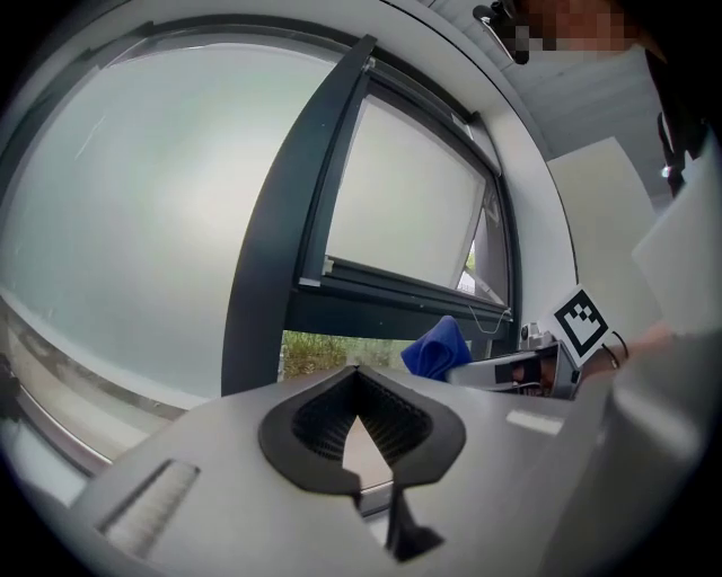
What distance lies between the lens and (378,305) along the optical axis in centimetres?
32.5

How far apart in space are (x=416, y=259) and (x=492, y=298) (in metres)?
0.412

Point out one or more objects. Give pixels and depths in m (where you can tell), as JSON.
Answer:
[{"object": "dark window post", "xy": [283, 258]}, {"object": "cloth", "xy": [438, 347], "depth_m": 0.175}]

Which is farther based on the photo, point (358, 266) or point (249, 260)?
point (358, 266)

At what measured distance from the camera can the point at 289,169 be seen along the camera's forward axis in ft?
0.728

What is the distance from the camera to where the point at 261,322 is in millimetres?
200

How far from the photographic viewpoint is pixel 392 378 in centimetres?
8.8

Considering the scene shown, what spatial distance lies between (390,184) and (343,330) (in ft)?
1.926

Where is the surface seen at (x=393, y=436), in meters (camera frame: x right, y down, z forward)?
(0.019, 0.080, 0.073)

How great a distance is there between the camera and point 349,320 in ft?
0.983

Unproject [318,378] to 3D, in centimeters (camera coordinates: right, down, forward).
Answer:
(-2.3, 5.3, 9.0)

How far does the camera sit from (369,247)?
2.017ft

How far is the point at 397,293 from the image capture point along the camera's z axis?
326 mm

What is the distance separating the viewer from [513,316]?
58.6 cm

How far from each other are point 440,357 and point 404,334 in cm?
17.6

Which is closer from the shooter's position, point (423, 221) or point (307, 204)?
point (307, 204)

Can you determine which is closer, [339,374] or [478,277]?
[339,374]
